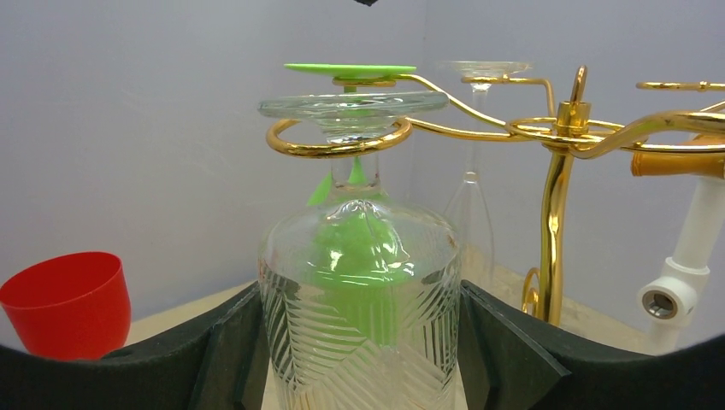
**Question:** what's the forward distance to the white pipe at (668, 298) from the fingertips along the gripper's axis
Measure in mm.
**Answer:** 110 millimetres

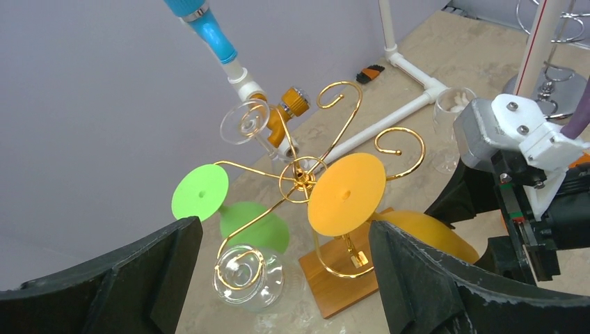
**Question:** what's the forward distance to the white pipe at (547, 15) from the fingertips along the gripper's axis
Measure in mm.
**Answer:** 300 millimetres

